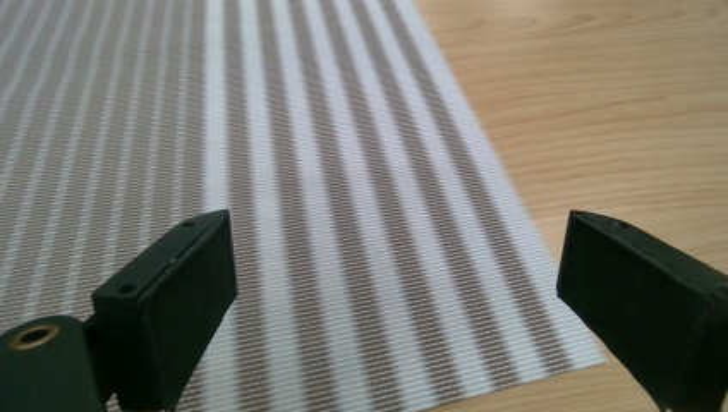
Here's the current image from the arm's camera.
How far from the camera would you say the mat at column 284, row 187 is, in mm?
It's roughly 180 mm from the lens.
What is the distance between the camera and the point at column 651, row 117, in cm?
The depth is 23 cm.
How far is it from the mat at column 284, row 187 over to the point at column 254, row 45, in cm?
roughly 12 cm
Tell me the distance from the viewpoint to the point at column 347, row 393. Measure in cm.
It's 13 cm away.
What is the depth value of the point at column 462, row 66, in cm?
Its depth is about 24 cm.
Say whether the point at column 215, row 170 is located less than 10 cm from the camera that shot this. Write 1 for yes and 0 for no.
0
